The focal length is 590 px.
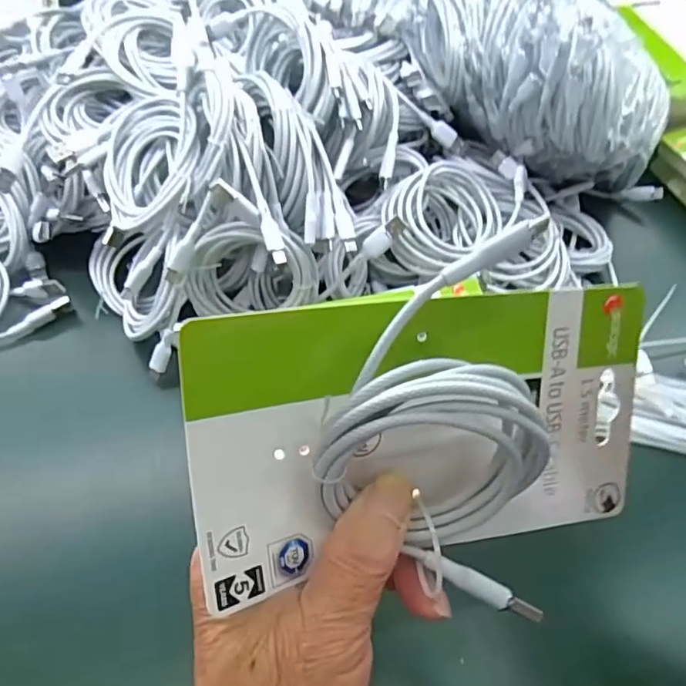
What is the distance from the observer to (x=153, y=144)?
1.355 feet

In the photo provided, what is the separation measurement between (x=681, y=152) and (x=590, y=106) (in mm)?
167

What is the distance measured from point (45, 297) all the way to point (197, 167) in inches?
6.48

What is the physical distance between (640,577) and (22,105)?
56.8cm

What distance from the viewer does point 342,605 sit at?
192 mm

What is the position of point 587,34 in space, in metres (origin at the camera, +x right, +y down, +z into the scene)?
(0.151, -0.190, 0.365)

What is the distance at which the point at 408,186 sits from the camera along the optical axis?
41.4cm

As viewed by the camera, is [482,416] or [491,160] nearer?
[482,416]

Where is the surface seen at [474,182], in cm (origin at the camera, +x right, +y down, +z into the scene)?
(9.6, -11.8, 43.4)

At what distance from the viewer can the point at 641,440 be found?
0.40m

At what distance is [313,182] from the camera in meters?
0.38

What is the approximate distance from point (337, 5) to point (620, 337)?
0.42 metres

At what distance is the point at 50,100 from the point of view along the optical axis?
431 mm

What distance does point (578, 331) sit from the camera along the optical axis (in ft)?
0.76

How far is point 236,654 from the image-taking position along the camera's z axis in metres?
0.19

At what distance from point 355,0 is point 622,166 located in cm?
26.3

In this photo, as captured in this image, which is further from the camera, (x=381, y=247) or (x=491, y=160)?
(x=491, y=160)

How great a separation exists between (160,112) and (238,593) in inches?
13.30

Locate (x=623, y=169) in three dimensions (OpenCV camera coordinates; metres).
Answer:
(0.223, -0.138, 0.471)

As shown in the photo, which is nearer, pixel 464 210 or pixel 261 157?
pixel 261 157

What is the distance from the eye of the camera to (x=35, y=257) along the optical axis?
461mm

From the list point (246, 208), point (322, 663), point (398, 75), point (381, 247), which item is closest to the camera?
point (322, 663)

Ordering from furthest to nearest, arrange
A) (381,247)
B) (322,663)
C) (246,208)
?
(381,247), (246,208), (322,663)
